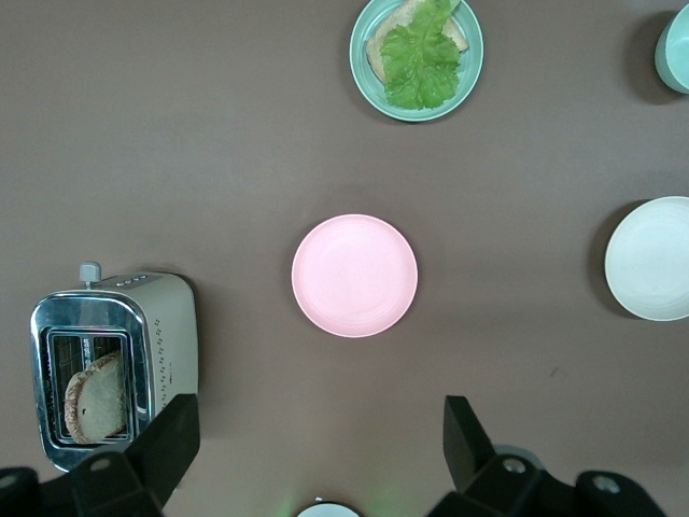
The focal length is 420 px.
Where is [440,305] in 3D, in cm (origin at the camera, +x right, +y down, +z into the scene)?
(15.2, 6.9, 68.3)

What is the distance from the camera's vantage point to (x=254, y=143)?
25.68 inches

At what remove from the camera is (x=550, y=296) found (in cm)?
67.7

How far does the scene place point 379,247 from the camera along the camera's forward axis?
666mm

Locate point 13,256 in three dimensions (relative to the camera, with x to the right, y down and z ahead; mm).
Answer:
(-552, -10, 683)

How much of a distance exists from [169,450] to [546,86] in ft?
2.298

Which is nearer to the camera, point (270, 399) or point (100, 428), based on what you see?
point (100, 428)

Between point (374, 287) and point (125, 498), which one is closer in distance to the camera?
point (125, 498)

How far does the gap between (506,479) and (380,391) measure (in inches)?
24.67

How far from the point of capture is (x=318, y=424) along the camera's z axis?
2.348 ft

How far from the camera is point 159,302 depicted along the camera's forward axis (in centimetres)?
57.1

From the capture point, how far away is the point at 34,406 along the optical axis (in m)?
0.719

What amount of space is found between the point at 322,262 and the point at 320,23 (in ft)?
1.193

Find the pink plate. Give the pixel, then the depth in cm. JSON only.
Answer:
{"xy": [354, 275], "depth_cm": 67.4}

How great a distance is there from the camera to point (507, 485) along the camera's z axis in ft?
0.325

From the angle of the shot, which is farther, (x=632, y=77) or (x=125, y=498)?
(x=632, y=77)

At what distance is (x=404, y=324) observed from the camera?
689 mm

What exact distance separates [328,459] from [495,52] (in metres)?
0.716

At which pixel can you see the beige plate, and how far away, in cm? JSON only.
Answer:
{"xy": [648, 260], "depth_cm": 64.8}
